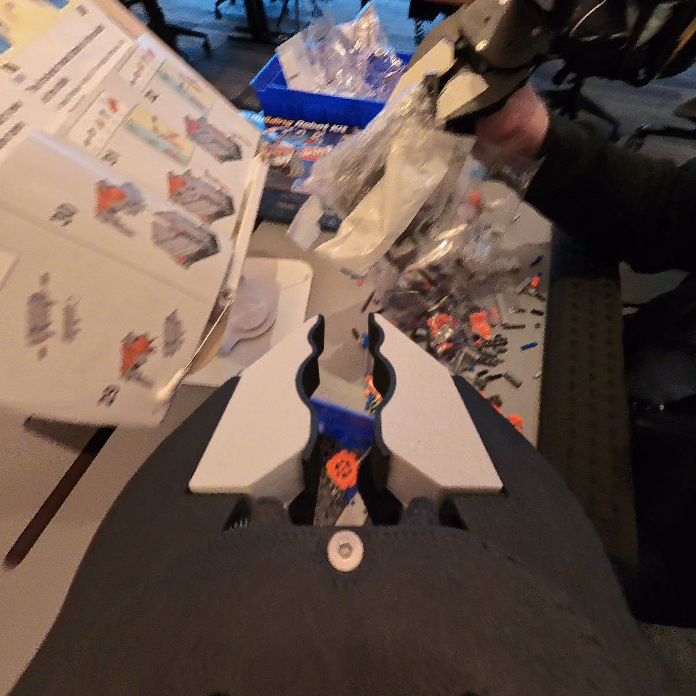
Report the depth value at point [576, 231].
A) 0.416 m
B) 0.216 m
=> A
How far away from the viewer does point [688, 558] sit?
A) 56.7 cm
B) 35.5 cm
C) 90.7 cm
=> B
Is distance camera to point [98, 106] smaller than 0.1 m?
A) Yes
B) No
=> B
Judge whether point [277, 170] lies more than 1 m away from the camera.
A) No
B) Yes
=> A
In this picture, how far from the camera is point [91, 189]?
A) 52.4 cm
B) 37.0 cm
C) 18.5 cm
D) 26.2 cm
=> C
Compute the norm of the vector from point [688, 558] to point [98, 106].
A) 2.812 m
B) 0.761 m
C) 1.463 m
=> B
